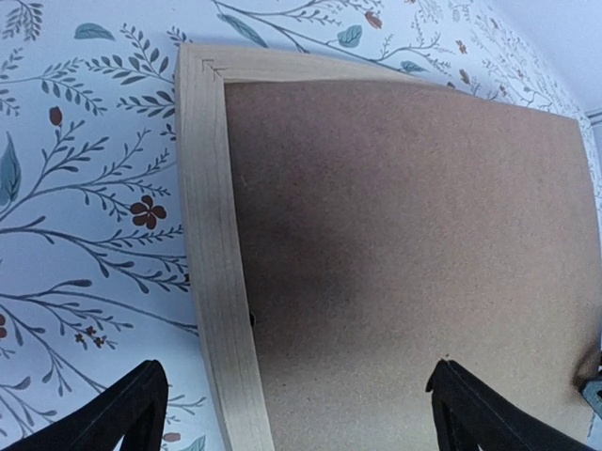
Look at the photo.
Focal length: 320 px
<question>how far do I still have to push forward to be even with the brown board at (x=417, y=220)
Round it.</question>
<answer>3 in.</answer>
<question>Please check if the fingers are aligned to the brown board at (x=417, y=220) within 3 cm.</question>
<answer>No.</answer>
